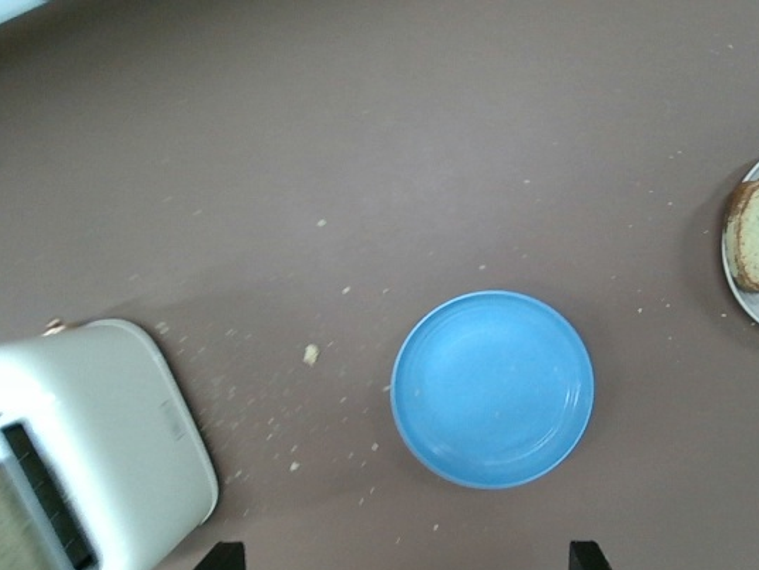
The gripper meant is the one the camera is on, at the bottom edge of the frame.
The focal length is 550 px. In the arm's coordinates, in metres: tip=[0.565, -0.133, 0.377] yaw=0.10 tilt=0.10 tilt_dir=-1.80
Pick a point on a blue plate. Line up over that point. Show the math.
Blue plate: pixel (491, 374)
Where the gripper would land: (446, 336)
Error right in the picture ~ 0.044 m
Error up in the picture ~ -0.039 m
Picture right, in the arm's axes = (cos(yaw), sin(yaw)) = (cos(0.10), sin(0.10)) = (0.995, 0.100)
Picture up, in the arm's axes = (-sin(yaw), cos(yaw)) = (-0.100, 0.995)
Move = error right * picture right + error up * picture up = 0.044 * (0.995, 0.100) + (-0.039) * (-0.100, 0.995) = (0.048, -0.034) m
Goal = tip + move = (0.565, -0.133) + (0.048, -0.034) = (0.613, -0.167) m
Length of the move = sqrt(0.048**2 + (-0.034)**2) = 0.059 m
Lined up to begin with (within 0.02 m)? 0.059 >= 0.02, so no
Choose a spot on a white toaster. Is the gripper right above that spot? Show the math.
White toaster: pixel (92, 432)
Where the gripper would land: (446, 336)
Error right in the picture ~ -0.274 m
Error up in the picture ~ -0.050 m
Picture right, in the arm's axes = (cos(yaw), sin(yaw)) = (cos(0.10), sin(0.10)) = (0.995, 0.100)
Picture up, in the arm's axes = (-sin(yaw), cos(yaw)) = (-0.100, 0.995)
Move = error right * picture right + error up * picture up = -0.274 * (0.995, 0.100) + (-0.050) * (-0.100, 0.995) = (-0.268, -0.077) m
Goal = tip + move = (0.565, -0.133) + (-0.268, -0.077) = (0.297, -0.210) m
Length of the move = sqrt((-0.268)**2 + (-0.077)**2) = 0.279 m
Lined up (within 0.02 m)? 0.279 >= 0.02, so no
